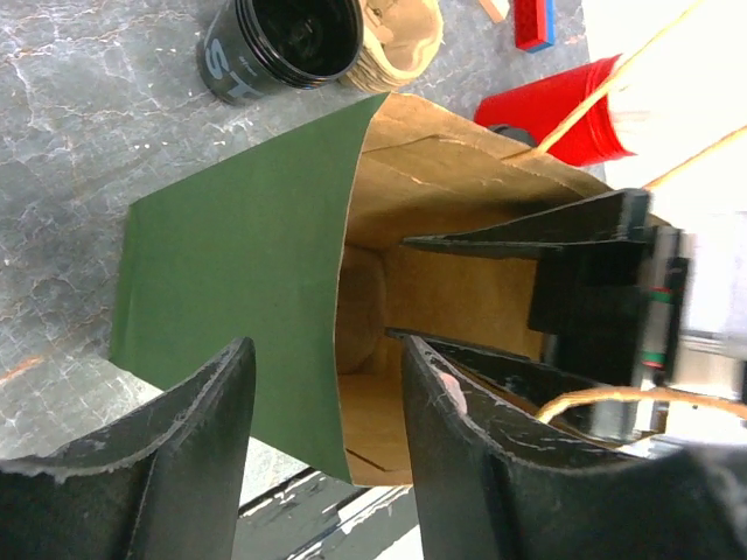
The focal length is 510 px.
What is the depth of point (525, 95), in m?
0.547
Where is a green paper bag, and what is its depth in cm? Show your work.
Location: (264, 253)
Endpoints: (262, 440), (418, 98)
Size in pixels = √((418 - 262)² + (440 - 98)²) = 376 px
Actual size ≈ 11.9 cm
Depth = focal length × actual size / size in pixels = 510 × 11.9 / 376 = 16.1 cm
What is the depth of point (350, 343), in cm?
43.3
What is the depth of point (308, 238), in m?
0.156
